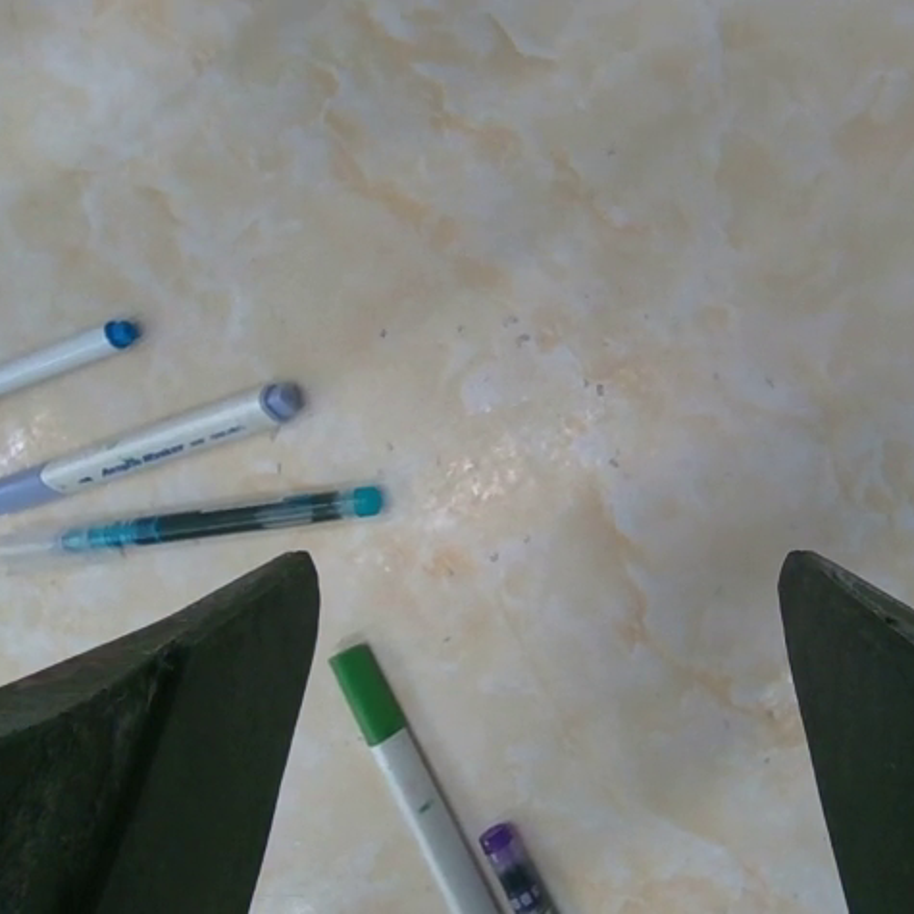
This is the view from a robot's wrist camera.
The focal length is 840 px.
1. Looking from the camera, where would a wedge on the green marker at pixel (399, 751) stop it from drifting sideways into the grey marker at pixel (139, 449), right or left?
left
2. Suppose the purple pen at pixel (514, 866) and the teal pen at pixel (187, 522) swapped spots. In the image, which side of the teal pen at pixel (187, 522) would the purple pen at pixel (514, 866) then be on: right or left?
left
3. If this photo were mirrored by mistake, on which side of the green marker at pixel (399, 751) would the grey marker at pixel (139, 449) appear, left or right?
right
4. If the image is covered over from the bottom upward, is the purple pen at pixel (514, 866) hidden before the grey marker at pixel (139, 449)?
yes
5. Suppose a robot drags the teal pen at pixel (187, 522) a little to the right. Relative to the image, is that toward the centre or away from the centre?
toward the centre
